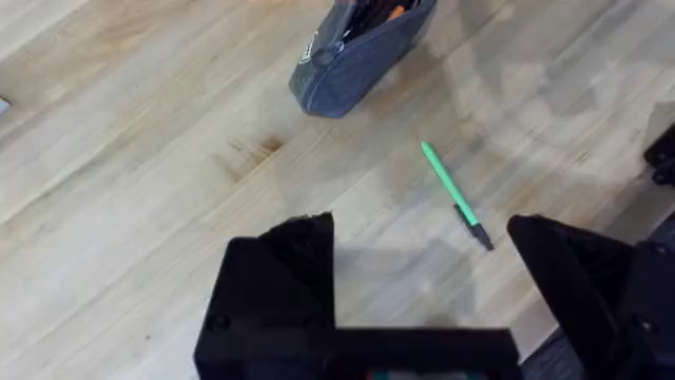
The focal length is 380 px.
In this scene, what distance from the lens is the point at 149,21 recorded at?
49.3cm

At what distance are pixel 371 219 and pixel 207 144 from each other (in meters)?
0.215

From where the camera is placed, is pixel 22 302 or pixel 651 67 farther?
pixel 651 67

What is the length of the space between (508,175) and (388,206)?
5.80 inches

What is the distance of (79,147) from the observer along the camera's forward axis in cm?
45.9

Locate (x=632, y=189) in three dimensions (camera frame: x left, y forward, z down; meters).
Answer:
(-0.349, 0.450, -0.005)

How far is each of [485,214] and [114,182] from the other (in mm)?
435

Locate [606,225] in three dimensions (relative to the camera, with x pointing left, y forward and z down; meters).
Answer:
(-0.314, 0.442, 0.036)

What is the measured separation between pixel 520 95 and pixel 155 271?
18.85 inches

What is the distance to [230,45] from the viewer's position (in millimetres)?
486

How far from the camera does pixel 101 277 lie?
42.9 cm

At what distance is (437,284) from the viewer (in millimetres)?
429

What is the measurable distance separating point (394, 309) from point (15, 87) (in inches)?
20.91

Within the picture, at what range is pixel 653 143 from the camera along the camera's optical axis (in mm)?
460

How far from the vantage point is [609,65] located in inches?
18.92

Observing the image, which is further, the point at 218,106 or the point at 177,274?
the point at 218,106

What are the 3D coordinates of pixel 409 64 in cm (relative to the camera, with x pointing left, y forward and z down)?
(-9.4, 48.1, -16.1)

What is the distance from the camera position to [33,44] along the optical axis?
48.6cm

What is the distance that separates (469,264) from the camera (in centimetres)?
43.3

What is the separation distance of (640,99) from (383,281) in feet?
1.275
